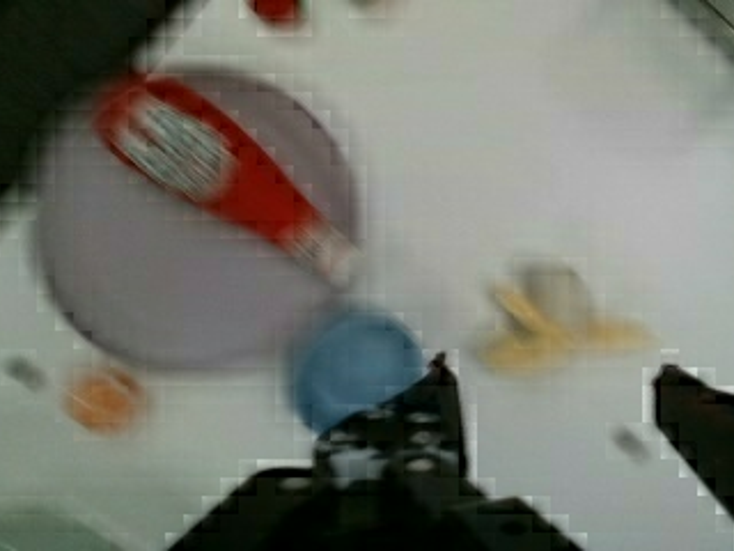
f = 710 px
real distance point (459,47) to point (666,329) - 29 cm.
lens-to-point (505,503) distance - 9 cm.
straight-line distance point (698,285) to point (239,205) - 38 cm.
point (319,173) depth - 58 cm.
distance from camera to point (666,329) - 57 cm.
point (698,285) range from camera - 57 cm.
